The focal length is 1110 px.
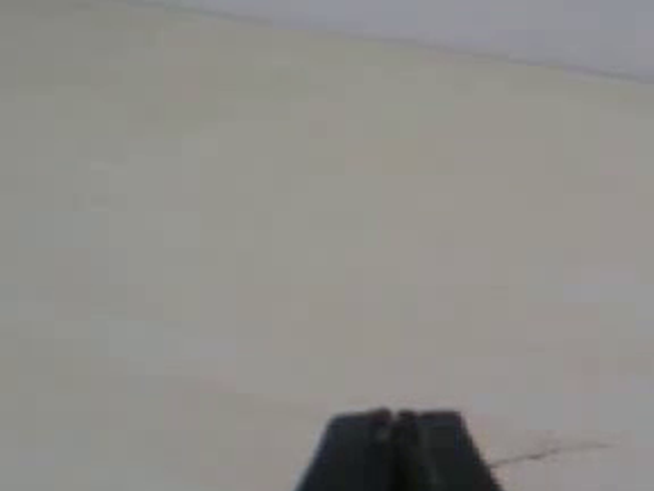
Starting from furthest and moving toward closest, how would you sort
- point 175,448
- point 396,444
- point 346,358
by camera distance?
point 346,358, point 175,448, point 396,444

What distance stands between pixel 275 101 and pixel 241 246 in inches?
5.67

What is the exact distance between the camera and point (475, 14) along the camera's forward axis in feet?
2.197

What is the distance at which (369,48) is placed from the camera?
0.683 meters

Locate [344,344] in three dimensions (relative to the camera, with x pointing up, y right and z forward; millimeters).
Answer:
(-39, 7, 441)

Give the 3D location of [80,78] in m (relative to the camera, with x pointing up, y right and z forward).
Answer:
(0.092, -0.135, 0.617)

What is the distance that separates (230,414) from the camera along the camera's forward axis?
0.404 meters

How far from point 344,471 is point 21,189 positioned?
1.451ft

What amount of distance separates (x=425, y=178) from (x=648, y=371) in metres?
0.161

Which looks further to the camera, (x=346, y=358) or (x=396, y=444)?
(x=346, y=358)

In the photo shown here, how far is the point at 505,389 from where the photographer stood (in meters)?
0.424

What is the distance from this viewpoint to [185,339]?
43.7cm

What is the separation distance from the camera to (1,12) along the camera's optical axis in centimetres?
68.3

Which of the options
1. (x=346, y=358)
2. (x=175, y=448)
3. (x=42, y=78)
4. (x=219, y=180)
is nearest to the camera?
(x=175, y=448)

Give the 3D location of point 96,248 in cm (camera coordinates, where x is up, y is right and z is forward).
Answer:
(-0.1, -9.8, 48.3)

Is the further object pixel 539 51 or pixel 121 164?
pixel 539 51

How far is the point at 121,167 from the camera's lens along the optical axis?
0.542 metres

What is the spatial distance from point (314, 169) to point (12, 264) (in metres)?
0.156

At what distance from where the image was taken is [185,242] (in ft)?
1.616

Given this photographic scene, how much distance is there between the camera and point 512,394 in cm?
42.3

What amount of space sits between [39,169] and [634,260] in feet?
0.922
